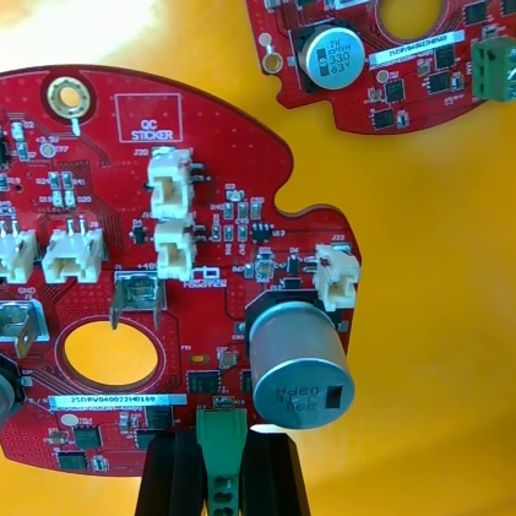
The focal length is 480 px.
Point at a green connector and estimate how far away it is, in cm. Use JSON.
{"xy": [500, 68], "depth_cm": 13.2}
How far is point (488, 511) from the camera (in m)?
0.20
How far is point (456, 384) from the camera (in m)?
0.18
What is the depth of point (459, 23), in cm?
13.8
